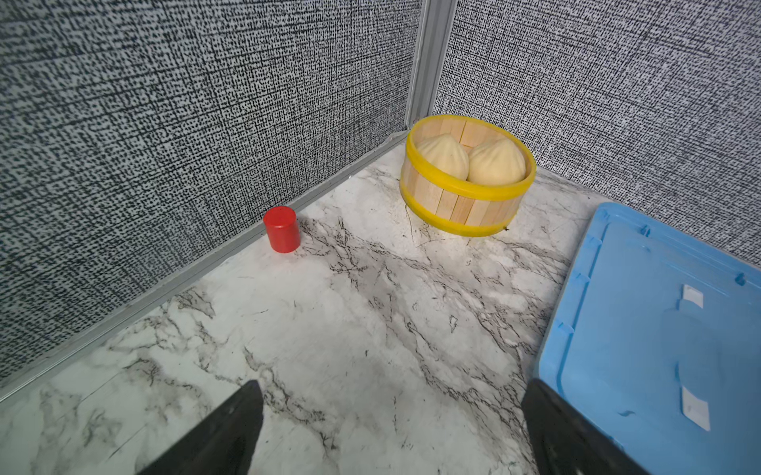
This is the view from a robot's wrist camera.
1. Can you estimate how wide the yellow steamer basket at [466, 208] actually is?
13.7 cm
2. Teleop here, how wide is the red cup at [281, 225] so I can set the jaws?
2.9 cm
3. Not the pixel distance, the real one: how far is the blue lid at [654, 330] from the red cup at [281, 225]?
37.8 cm
4. How far is the red cup at [281, 225] from where the picture was taken?
25.0 cm
5. What's the camera depth reading for the yellow steamer basket at [466, 208]?
29.7 cm
